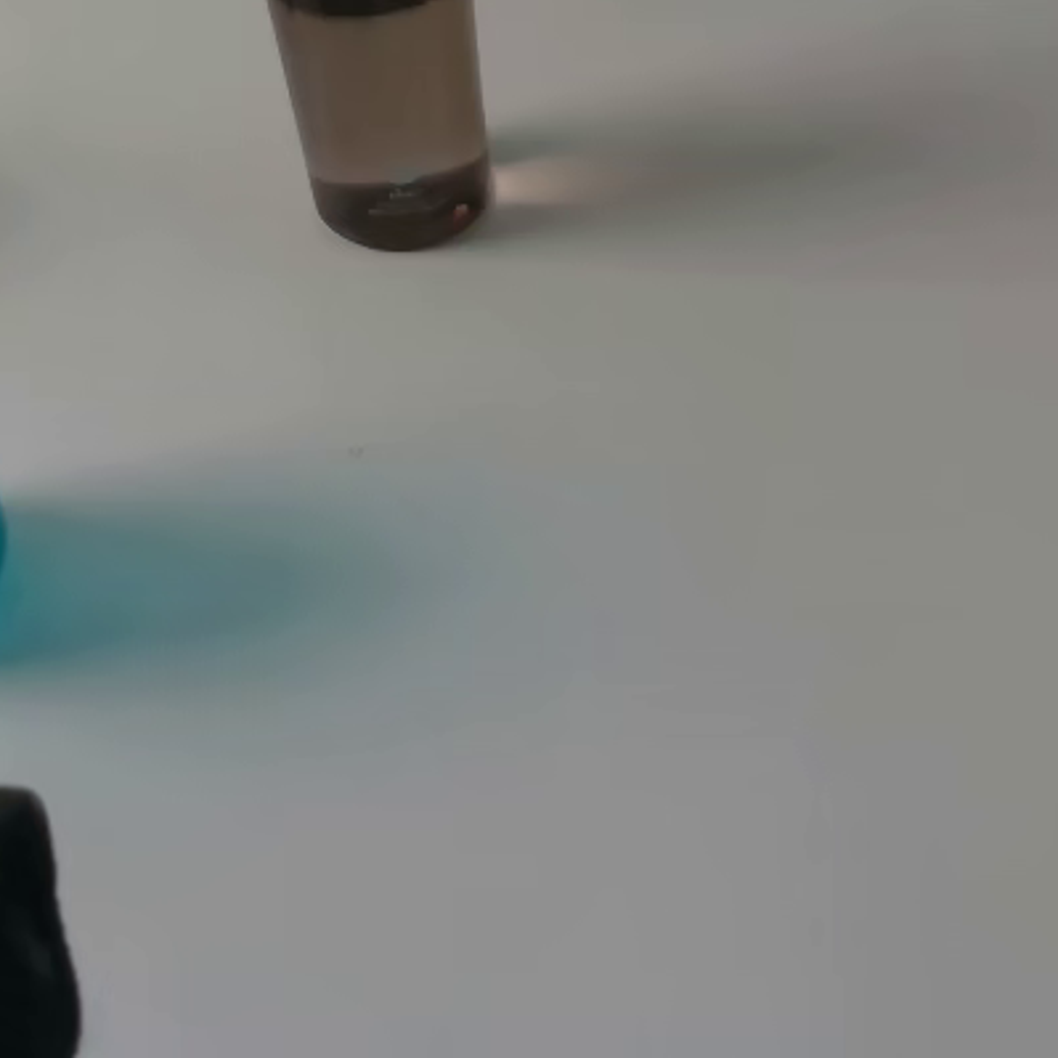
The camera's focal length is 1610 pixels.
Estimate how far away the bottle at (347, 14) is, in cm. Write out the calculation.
Actual size ≈ 5.7 cm
Edge pixels: (274, 22), (472, 3)
Size in the image = √((472 − 274)² + (22 − 3)²) = 199 px
Distance from the camera = focal length × actual size ÷ size in the image = 1610 × 5.7 ÷ 199 = 46.1 cm
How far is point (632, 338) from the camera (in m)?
0.495
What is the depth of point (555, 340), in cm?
49.4
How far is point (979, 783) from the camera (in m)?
0.387
